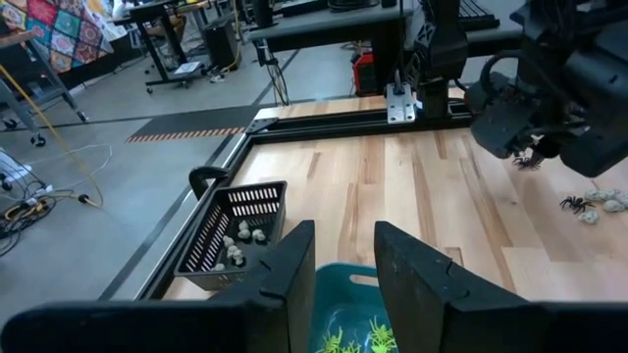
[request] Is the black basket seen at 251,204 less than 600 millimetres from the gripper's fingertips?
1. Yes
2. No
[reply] 1
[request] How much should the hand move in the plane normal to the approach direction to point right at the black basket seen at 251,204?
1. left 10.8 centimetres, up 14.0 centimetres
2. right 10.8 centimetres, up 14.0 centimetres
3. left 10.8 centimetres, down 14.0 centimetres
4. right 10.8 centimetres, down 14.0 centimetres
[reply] 3
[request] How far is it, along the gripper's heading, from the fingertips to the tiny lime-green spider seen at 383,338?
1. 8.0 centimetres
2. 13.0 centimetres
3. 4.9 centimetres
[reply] 2
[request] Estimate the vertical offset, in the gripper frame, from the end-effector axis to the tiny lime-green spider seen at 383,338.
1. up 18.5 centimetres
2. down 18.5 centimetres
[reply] 2
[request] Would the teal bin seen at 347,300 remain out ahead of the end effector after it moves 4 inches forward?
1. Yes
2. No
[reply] 1
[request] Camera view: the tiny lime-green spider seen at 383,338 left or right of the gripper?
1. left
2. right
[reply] 2
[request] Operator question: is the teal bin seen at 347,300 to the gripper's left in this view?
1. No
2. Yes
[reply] 1
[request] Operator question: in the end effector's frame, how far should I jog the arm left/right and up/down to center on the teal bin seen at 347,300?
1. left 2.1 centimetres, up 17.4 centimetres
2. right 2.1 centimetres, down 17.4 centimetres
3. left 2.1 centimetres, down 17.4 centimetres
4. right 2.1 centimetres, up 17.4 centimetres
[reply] 2
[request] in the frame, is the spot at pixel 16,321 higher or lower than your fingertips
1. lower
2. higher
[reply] 1
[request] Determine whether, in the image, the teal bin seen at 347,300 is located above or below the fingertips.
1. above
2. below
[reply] 2
